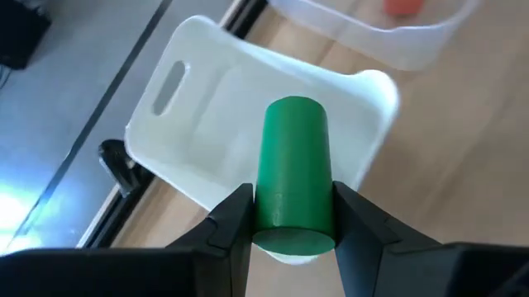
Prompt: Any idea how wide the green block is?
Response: Just about 0.026 meters.

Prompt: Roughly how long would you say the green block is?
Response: It comes to about 0.062 meters.

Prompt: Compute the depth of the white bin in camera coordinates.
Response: Roughly 0.286 meters from the viewpoint.

